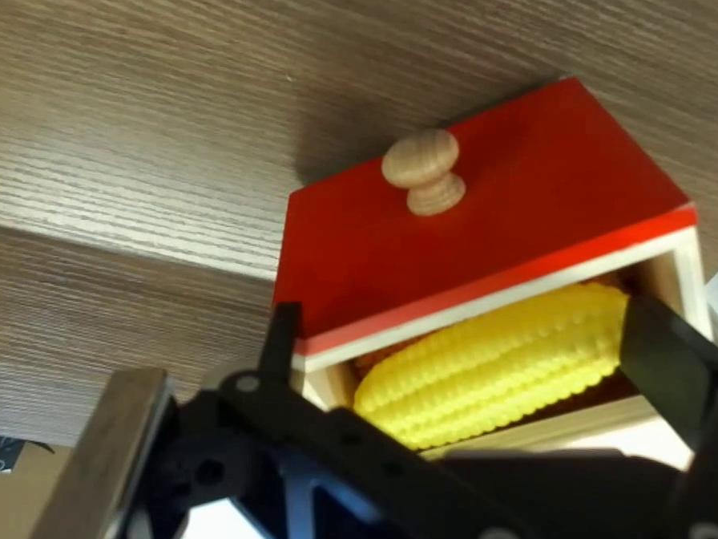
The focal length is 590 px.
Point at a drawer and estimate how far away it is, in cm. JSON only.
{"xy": [489, 216], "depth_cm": 16.0}
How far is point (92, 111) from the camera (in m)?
0.220
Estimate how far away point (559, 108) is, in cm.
18.8
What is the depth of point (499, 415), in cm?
17.0
